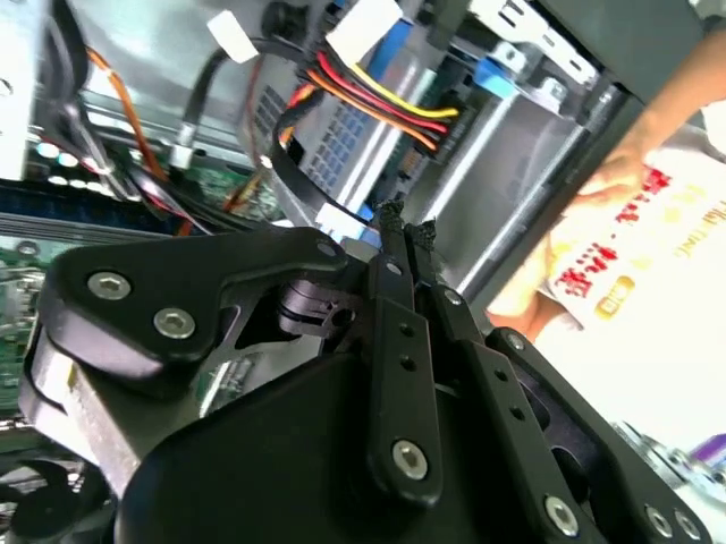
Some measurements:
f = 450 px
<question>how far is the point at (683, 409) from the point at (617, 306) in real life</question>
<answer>Approximately 175 millimetres.</answer>
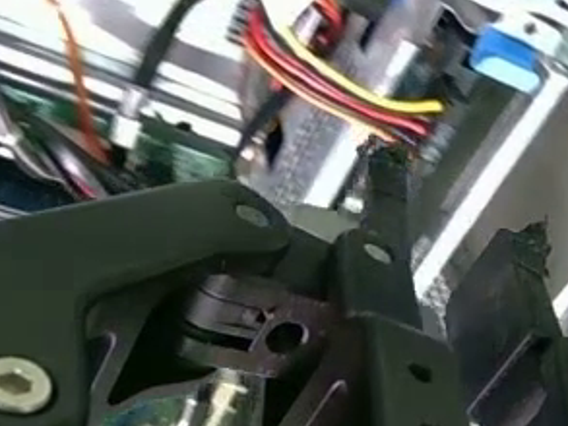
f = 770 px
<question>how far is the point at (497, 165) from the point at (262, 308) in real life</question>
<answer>Approximately 124 millimetres.</answer>
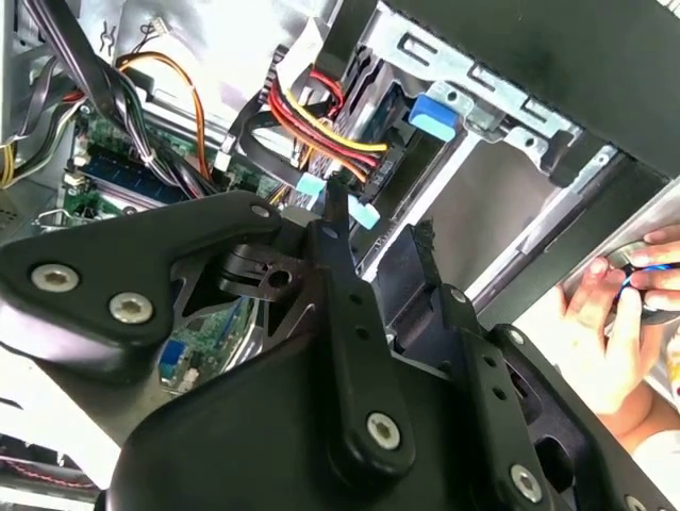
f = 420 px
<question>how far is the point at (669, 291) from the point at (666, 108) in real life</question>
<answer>Approximately 274 millimetres.</answer>
